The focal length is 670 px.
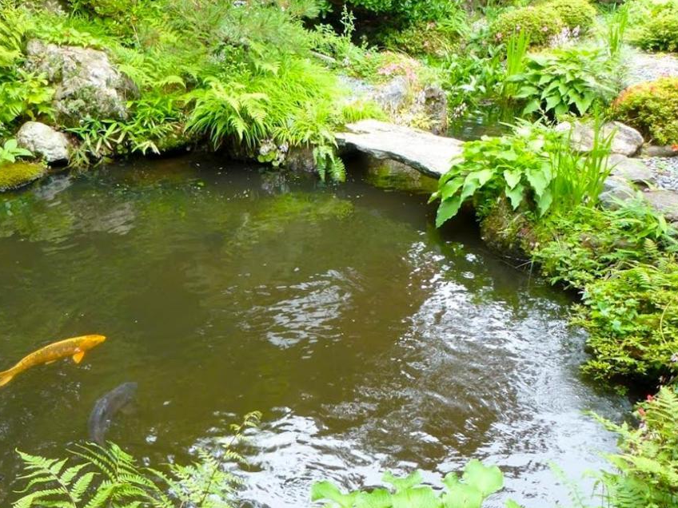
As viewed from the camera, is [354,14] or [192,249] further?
[354,14]

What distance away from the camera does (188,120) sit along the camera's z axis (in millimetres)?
9230

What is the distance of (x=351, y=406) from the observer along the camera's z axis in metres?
4.64

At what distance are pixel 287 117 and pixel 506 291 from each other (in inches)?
164

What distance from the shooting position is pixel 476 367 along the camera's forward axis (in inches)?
200

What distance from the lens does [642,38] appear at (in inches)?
489

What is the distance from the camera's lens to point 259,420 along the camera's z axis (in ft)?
14.6

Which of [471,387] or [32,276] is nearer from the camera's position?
[471,387]

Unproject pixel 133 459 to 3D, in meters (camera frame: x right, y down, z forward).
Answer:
(-1.23, 1.23, 3.97)

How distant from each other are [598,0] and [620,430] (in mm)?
16471

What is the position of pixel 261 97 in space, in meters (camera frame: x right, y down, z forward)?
(-1.04, -2.07, 8.84)

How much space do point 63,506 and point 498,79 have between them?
1039 centimetres

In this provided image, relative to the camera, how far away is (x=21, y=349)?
5.16m

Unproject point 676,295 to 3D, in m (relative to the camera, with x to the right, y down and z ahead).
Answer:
(2.45, 0.30, 4.97)

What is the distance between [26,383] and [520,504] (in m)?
3.43

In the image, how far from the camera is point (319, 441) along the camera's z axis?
4.33 metres

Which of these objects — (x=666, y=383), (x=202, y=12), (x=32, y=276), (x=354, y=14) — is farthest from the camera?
(x=354, y=14)

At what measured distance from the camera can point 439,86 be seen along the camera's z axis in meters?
10.8

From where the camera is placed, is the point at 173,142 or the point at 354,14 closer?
the point at 173,142

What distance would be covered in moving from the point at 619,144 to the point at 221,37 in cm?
543

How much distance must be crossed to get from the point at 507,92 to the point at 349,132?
11.5ft

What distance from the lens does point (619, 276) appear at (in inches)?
220

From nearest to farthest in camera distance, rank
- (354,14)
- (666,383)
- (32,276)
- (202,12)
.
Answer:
(666,383) → (32,276) → (202,12) → (354,14)
